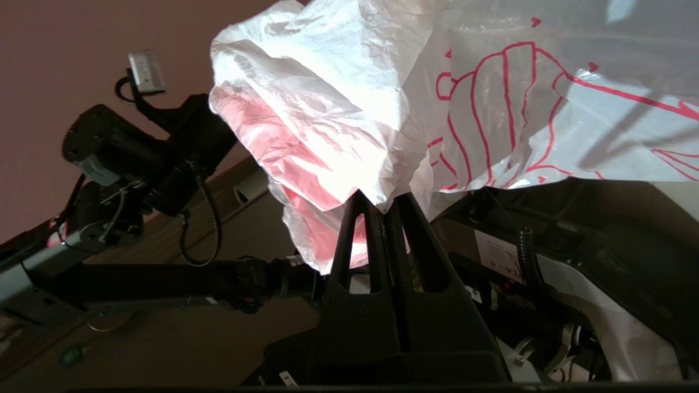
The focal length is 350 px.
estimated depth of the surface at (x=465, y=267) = 0.673 m.
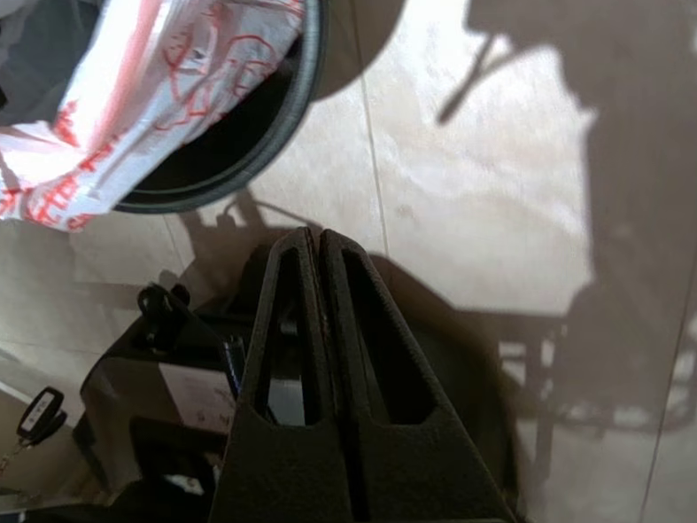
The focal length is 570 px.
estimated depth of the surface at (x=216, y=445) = 0.576 m.
